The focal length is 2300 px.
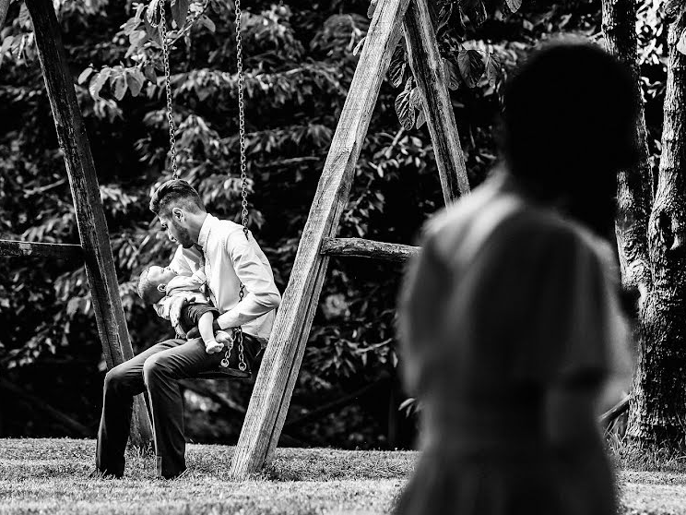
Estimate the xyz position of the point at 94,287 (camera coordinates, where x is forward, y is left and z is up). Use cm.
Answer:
(1696, 184, -22)

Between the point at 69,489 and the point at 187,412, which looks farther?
the point at 187,412

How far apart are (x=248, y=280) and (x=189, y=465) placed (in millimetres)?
2396

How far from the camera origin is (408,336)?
4388 mm

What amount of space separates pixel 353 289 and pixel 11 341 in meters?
4.71

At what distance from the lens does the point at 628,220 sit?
17.5 meters

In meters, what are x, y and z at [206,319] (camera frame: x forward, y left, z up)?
(12.93, 0.77, -0.35)

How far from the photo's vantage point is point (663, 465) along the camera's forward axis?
16.4m

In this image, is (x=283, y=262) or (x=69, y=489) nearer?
(x=69, y=489)

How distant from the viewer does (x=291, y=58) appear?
27.2 meters

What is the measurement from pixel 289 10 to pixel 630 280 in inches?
437

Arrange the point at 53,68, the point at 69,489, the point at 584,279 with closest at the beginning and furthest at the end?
the point at 584,279, the point at 69,489, the point at 53,68

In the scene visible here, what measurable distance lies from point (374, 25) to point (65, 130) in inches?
130

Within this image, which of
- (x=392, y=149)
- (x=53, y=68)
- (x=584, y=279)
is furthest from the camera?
(x=392, y=149)

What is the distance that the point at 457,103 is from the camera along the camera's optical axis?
26801 mm

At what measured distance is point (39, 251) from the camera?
1629cm

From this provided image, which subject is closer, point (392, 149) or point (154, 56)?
point (154, 56)

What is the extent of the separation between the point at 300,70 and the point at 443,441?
878 inches

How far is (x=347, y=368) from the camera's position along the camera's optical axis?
88.4 feet

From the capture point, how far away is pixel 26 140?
29.2 meters

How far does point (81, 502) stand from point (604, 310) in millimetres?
6498

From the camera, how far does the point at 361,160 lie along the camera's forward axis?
25.9 m

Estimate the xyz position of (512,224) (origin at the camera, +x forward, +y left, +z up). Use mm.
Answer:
(4052, -298, 58)
